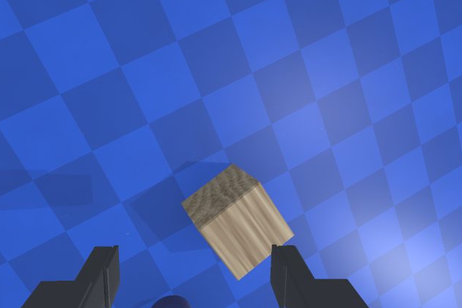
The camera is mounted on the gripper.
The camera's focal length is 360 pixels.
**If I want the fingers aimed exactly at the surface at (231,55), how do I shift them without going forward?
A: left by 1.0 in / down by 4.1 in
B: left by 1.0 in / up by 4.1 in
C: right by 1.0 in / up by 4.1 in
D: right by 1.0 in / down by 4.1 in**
C

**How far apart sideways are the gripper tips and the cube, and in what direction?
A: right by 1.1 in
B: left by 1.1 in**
A

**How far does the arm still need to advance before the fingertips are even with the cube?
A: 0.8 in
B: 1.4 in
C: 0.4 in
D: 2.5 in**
D

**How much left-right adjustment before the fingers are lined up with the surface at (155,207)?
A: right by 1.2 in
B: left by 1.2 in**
B

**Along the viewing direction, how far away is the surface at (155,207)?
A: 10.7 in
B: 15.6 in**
A

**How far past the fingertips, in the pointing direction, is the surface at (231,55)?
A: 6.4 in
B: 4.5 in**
B

